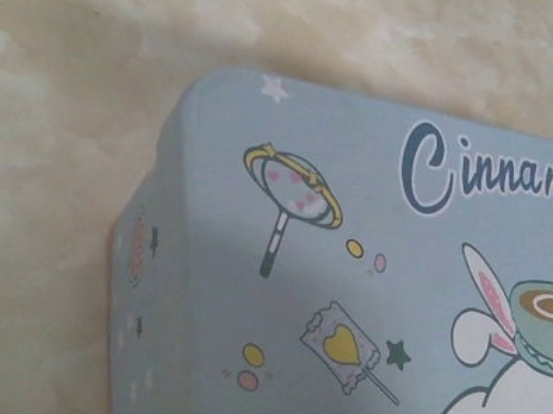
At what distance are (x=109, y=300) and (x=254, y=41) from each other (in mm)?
117

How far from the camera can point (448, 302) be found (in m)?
0.111

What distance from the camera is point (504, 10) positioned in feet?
1.030

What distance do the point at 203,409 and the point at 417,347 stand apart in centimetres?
4.5

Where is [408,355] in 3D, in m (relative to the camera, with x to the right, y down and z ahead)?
(0.025, 0.028, 0.102)

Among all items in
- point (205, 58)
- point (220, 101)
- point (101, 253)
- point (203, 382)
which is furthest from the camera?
point (205, 58)

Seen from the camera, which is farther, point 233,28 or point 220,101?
point 233,28

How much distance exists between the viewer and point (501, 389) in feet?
0.362

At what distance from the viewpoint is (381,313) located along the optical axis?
102 mm

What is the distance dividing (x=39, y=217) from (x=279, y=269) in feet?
0.297

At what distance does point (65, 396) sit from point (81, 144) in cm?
7.5

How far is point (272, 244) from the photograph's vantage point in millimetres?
96

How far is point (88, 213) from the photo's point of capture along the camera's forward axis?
0.162 m

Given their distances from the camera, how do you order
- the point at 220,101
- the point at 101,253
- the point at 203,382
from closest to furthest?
1. the point at 203,382
2. the point at 220,101
3. the point at 101,253

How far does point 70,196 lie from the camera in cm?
16.1

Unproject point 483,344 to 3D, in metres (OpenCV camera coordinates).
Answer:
(0.043, 0.028, 0.112)

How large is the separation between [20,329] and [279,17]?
155mm

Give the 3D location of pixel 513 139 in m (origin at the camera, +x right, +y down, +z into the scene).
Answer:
(0.058, -0.017, 0.139)

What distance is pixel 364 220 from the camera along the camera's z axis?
4.25 inches

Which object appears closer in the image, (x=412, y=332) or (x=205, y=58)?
(x=412, y=332)

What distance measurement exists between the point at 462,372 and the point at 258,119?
0.208 feet

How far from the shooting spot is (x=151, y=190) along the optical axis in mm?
112

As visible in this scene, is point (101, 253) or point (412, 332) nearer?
point (412, 332)
